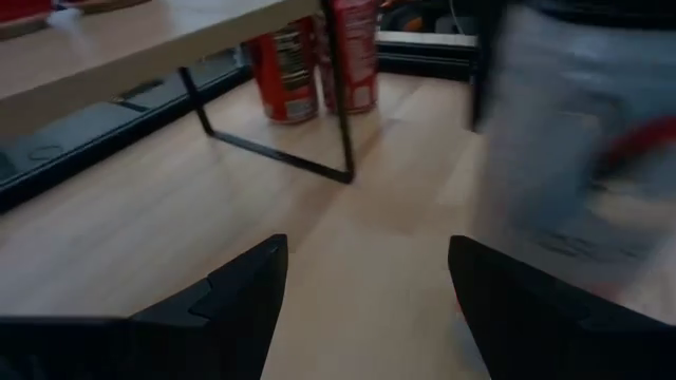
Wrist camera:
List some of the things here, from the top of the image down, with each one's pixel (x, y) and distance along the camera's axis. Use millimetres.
- red soda can: [355, 19], 319 mm
- red soda can: [283, 60], 333 mm

